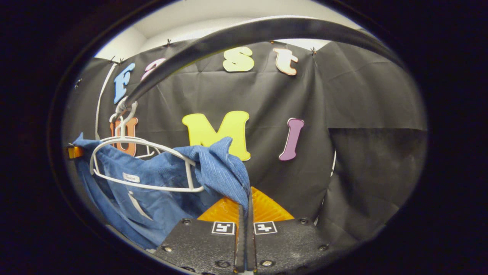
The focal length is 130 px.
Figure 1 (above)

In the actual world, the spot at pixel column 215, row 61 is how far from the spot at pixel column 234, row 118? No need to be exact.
Around 43 centimeters
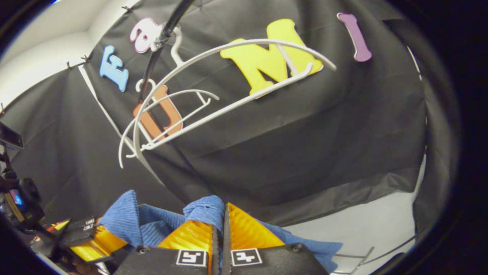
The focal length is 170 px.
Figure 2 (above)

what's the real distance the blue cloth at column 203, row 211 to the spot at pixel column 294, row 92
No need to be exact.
Around 65 centimeters
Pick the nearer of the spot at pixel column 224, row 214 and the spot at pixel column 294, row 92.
The spot at pixel column 224, row 214
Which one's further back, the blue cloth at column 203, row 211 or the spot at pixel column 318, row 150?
The spot at pixel column 318, row 150
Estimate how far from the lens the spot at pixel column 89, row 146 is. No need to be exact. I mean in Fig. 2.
Around 54 centimeters
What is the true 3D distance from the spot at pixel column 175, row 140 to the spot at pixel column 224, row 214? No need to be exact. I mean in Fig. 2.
Around 75 centimeters
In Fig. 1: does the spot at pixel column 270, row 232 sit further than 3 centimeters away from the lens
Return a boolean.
True
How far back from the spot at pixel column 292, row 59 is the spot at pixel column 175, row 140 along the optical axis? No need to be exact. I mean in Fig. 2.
Around 23 centimeters
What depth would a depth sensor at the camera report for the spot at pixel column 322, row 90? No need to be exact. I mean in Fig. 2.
Around 60 centimeters
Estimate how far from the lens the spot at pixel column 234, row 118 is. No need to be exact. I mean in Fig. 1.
Around 62 centimeters
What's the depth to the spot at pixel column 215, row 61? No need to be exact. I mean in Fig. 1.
Around 59 centimeters
